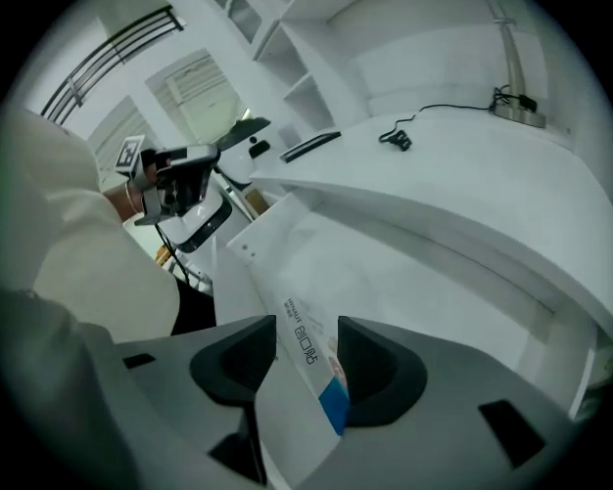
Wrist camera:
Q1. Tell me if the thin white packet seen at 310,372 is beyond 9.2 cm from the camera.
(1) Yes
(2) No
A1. 1

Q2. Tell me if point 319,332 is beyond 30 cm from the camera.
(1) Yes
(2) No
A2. 2

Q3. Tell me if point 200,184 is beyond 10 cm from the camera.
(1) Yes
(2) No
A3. 1

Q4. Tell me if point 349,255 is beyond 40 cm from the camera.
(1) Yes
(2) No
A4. 2

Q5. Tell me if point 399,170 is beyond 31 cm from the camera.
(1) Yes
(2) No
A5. 2

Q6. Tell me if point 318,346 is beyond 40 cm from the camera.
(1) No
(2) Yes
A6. 1

